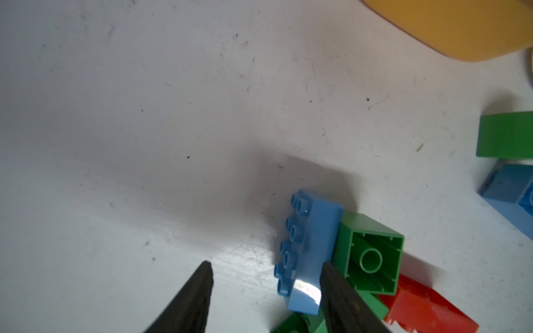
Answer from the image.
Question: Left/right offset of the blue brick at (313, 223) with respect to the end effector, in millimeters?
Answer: Estimate: 30 millimeters to the right.

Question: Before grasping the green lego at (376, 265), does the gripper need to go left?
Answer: No

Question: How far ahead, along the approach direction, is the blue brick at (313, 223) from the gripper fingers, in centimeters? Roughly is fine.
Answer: 2 centimeters in the pointing direction.

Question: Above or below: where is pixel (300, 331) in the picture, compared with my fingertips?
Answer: In the picture, pixel (300, 331) is below the fingertips.

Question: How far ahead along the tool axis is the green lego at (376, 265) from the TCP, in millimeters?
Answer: 10 millimeters or so.

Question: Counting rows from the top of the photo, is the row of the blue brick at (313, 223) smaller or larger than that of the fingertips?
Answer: The row number is smaller for the blue brick at (313, 223).

